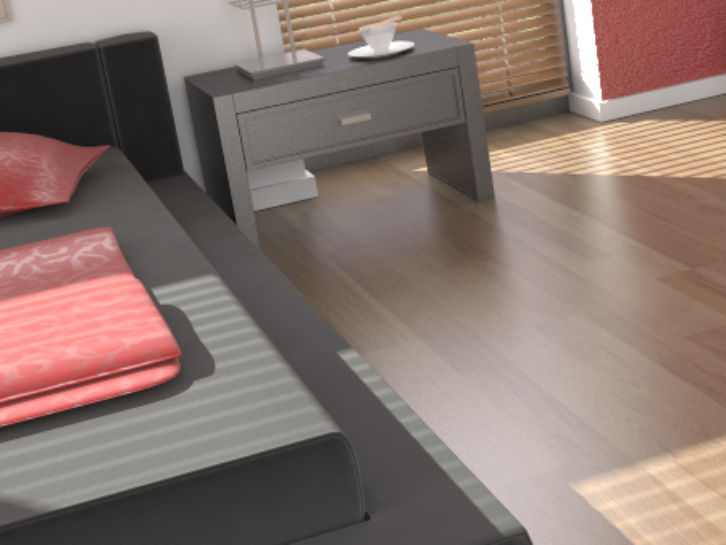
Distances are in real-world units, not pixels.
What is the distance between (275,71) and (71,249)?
3.85ft

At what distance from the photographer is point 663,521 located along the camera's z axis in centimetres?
208

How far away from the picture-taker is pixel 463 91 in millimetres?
3720

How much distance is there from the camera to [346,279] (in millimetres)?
3369

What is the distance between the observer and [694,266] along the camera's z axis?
307cm

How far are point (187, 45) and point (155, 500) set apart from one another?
236cm

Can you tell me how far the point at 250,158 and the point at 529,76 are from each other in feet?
4.29

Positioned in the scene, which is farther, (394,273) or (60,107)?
(60,107)

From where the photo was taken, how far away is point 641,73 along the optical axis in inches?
176

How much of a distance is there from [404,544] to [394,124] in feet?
6.76

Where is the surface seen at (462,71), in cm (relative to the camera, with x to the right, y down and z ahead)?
(26, -52, 371)

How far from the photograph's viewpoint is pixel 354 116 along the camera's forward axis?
364cm

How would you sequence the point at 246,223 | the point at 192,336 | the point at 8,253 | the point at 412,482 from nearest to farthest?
the point at 412,482
the point at 192,336
the point at 8,253
the point at 246,223

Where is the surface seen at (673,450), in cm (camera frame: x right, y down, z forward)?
(50, 28, 228)

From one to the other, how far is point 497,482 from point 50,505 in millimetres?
797

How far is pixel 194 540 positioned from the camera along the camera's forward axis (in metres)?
1.78

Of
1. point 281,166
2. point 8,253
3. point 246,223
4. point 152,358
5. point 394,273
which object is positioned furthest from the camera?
point 281,166

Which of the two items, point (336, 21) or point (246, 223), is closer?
point (246, 223)

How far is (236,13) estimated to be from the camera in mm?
3940

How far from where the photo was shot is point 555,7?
4517 millimetres

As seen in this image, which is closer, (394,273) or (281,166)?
(394,273)

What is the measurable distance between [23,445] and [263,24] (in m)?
2.25

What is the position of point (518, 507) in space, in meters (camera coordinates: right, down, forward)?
(0.24, 0.36, 2.19)
